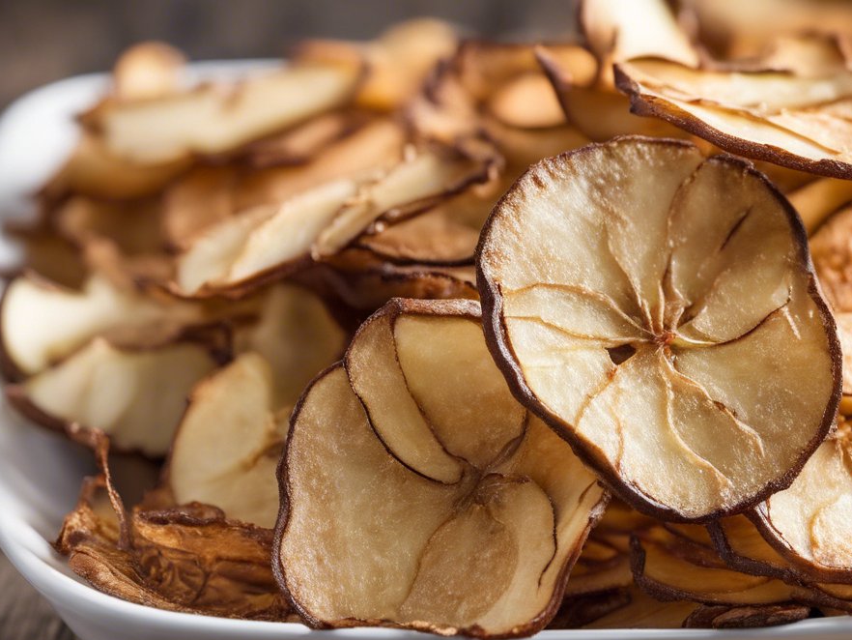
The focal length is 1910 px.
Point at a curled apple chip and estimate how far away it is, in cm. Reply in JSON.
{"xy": [833, 121], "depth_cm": 29.9}
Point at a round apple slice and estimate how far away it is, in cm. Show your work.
Pixel: (663, 323)
Endpoints: (544, 161), (785, 486)
Apparent size = sqrt((785 - 544)**2 + (486 - 161)**2) = 405 px
Actual size ~ 5.7 cm
Distance from the camera = focal length * actual size / apparent size = 1910 * 5.7 / 405 = 26.9 cm
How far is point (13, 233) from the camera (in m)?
0.369
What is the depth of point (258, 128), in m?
0.362
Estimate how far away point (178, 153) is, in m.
0.359
